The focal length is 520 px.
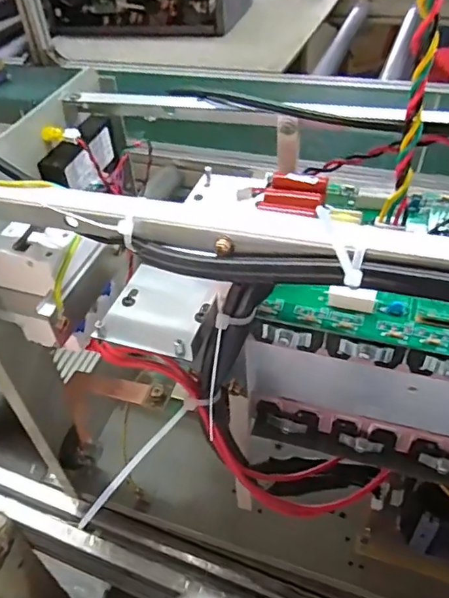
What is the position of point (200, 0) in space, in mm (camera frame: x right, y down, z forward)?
(-68, -804, 1442)

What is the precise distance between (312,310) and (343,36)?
140.7 centimetres

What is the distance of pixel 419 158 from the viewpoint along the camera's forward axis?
0.874 metres

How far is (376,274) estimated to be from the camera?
212 millimetres

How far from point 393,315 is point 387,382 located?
0.780 feet

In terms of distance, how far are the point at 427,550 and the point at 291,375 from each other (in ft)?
0.605

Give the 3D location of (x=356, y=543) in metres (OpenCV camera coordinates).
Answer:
(0.105, 0.195, 0.407)

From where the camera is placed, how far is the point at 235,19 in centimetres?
147.4

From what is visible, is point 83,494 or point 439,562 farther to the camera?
point 83,494

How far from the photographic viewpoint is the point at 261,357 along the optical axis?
505 mm

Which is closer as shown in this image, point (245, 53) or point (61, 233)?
point (61, 233)

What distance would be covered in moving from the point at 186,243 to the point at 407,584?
12.55 inches

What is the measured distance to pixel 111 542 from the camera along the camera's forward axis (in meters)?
0.443

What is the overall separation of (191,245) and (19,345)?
0.184 m

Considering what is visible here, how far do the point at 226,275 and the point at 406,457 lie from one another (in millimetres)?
173

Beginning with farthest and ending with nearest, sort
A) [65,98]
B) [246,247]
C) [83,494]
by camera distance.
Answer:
[83,494], [65,98], [246,247]

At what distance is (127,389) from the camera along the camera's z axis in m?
0.369

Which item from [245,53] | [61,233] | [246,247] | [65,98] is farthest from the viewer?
[245,53]

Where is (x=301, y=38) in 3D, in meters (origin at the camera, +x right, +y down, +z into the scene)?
(0.183, -0.626, 1.300)

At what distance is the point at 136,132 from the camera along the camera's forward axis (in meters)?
1.010

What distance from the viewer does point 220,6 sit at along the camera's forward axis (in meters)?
1.366

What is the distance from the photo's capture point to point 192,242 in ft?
0.796

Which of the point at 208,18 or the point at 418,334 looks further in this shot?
the point at 208,18
